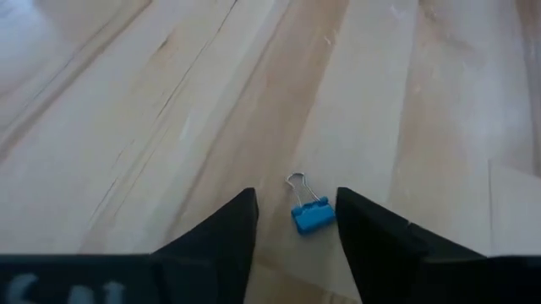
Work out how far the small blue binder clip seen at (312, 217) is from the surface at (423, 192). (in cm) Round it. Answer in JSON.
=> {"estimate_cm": 4}
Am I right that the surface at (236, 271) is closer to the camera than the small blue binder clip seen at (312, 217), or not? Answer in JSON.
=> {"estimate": true}
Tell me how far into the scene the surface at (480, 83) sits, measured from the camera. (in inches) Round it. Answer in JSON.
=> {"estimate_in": 5}
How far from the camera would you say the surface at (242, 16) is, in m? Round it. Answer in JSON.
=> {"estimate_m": 0.14}
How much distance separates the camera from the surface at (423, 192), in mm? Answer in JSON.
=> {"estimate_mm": 98}
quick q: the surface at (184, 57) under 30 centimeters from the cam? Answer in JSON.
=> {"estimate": true}
